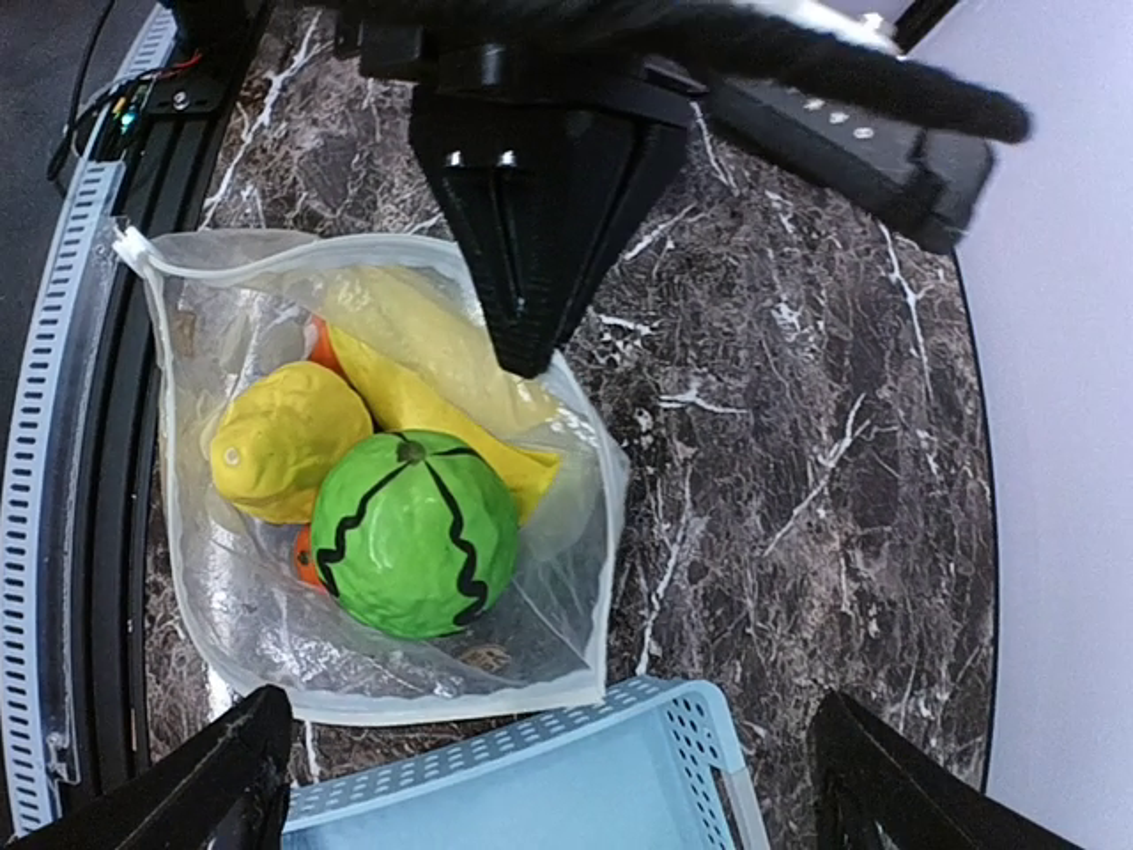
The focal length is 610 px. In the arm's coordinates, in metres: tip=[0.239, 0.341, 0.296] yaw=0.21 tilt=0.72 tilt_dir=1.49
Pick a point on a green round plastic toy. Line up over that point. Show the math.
Green round plastic toy: at (415, 526)
Going straight down, the gripper lands at: (446, 614)
Gap right in the picture: about -0.022 m
Gap up in the picture: about 0.042 m
Picture right, in the arm's axes = (cos(yaw), sin(yaw)) = (cos(0.21), sin(0.21)) = (0.978, 0.208)
Picture up, in the arm's axes = (-sin(yaw), cos(yaw)) = (-0.208, 0.978)
Move = gap right * picture right + gap up * picture up = -0.022 * (0.978, 0.208) + 0.042 * (-0.208, 0.978) = (-0.030, 0.037) m
New position = tip + move = (0.239, 0.341) + (-0.030, 0.037) = (0.209, 0.378) m
Distance to move = sqrt((-0.030)^2 + 0.037^2) = 0.048 m
Lined up before moving (within 0.02 m)? 0.048 >= 0.02, so no
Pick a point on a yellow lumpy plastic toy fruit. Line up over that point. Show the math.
Yellow lumpy plastic toy fruit: at (301, 417)
Going straight down, the gripper lands at: (446, 614)
Gap right in the picture: about -0.068 m
Gap up in the picture: about 0.085 m
Picture right, in the arm's axes = (cos(yaw), sin(yaw)) = (cos(0.21), sin(0.21)) = (0.978, 0.208)
Picture up, in the arm's axes = (-sin(yaw), cos(yaw)) = (-0.208, 0.978)
Move = gap right * picture right + gap up * picture up = -0.068 * (0.978, 0.208) + 0.085 * (-0.208, 0.978) = (-0.084, 0.069) m
New position = tip + move = (0.239, 0.341) + (-0.084, 0.069) = (0.155, 0.410) m
Distance to move = sqrt((-0.084)^2 + 0.069^2) = 0.109 m
Lined up before moving (within 0.02 m)? 0.109 >= 0.02, so no
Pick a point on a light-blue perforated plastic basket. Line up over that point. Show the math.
Light-blue perforated plastic basket: at (620, 774)
Going straight down, the gripper lands at: (446, 614)
Gap right in the picture: about 0.113 m
Gap up in the picture: about -0.114 m
Picture right, in the arm's axes = (cos(yaw), sin(yaw)) = (cos(0.21), sin(0.21)) = (0.978, 0.208)
Picture up, in the arm's axes = (-sin(yaw), cos(yaw)) = (-0.208, 0.978)
Move = gap right * picture right + gap up * picture up = 0.113 * (0.978, 0.208) + (-0.114) * (-0.208, 0.978) = (0.134, -0.088) m
New position = tip + move = (0.239, 0.341) + (0.134, -0.088) = (0.373, 0.253) m
Distance to move = sqrt(0.134^2 + (-0.088)^2) = 0.160 m
Lined up before moving (within 0.02 m)? 0.160 >= 0.02, so no
